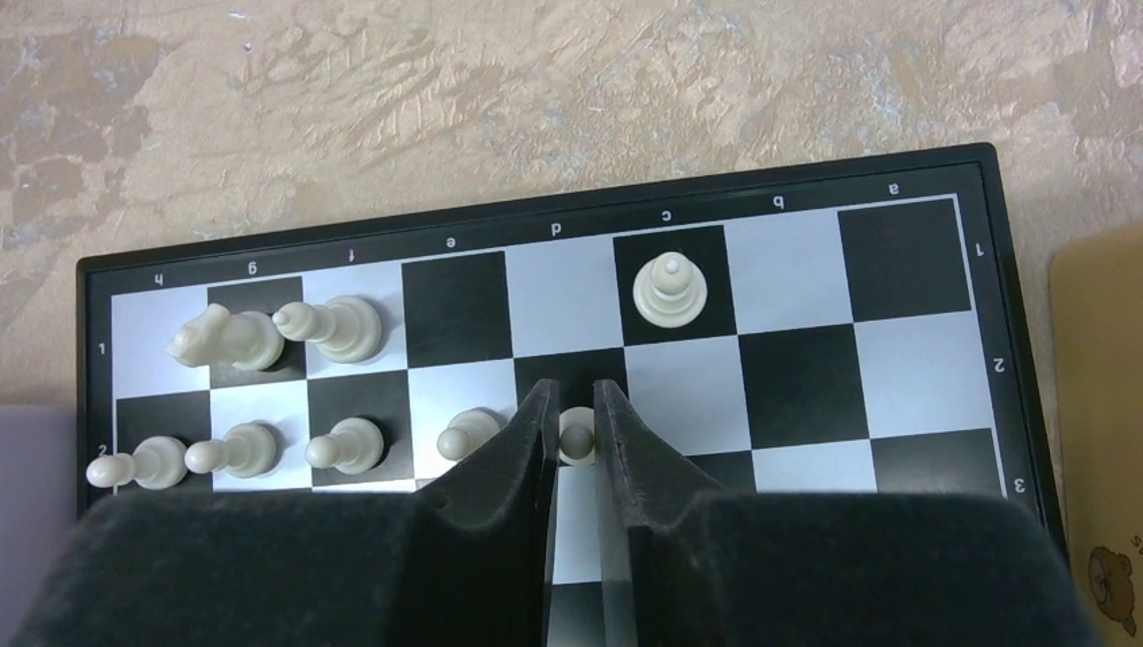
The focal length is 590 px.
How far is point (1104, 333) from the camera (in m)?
0.15
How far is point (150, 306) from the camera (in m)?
0.18
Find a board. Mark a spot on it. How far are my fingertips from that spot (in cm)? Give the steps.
Where the fingertips would meet: pixel (576, 393), depth ≈ 15.0 cm
Board: pixel (843, 380), depth ≈ 15.8 cm
Forward = object depth − fingertip depth = 15.8 − 15.0 = 0.8 cm
Right of the fingertips ≈ 7.2 cm
Down from the fingertips ≈ -0.2 cm
Straight-line distance = √(forward² + right² + down²) = √(0.8² + 7.2² + (-0.2)²) = 7.2 cm
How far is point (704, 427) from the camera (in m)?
0.16
